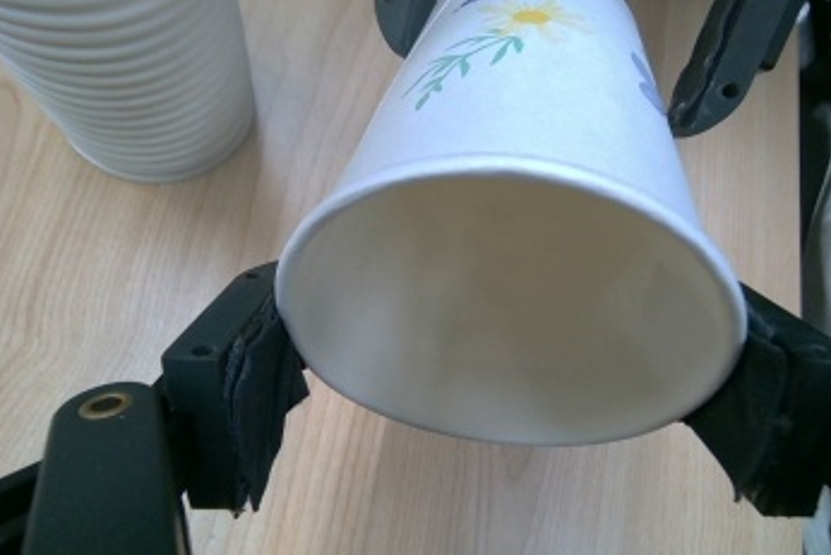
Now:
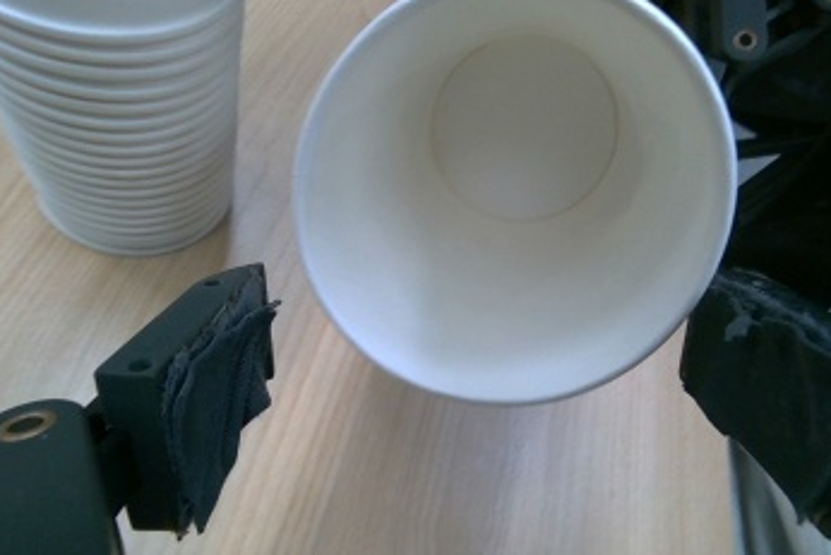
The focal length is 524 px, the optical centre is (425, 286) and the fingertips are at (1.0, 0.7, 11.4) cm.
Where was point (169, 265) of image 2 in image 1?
[204, 186]
